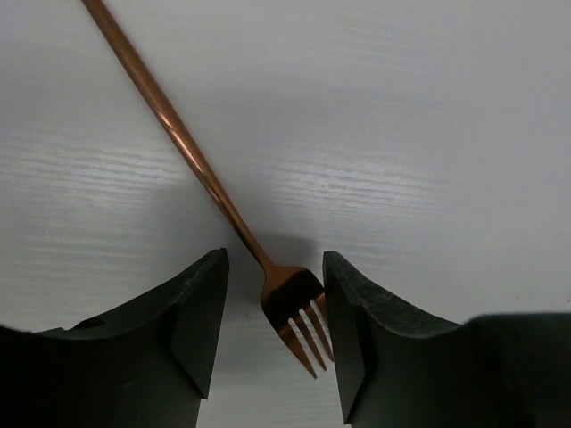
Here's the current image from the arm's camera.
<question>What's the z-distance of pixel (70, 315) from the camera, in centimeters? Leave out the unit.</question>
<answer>13.5</answer>
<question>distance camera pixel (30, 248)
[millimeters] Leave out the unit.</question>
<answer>128</answer>
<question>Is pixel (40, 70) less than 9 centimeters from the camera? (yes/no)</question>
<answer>No.</answer>
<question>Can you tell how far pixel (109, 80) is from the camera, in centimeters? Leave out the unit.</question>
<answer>12.4</answer>
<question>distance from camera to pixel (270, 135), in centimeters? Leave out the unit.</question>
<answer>14.0</answer>
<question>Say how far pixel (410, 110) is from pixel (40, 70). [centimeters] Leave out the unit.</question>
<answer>14.3</answer>
